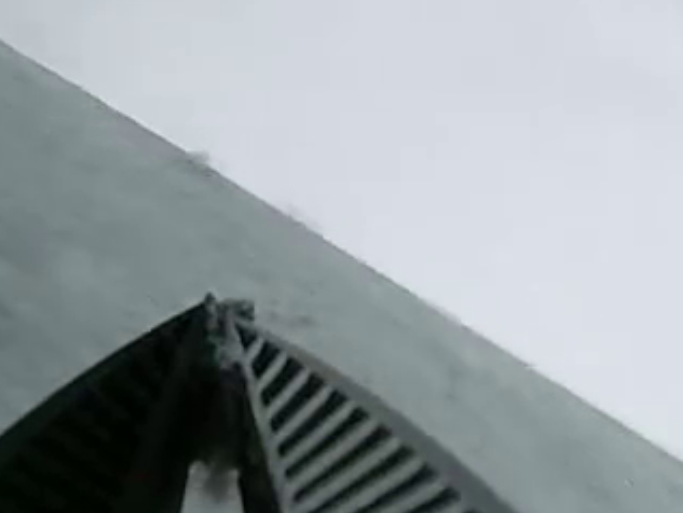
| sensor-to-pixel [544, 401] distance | 50 centimeters. |
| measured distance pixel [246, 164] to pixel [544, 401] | 19 centimeters. |
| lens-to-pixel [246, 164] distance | 48 centimeters. |
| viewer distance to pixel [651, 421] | 54 centimeters. |
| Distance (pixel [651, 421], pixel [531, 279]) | 11 centimeters. |
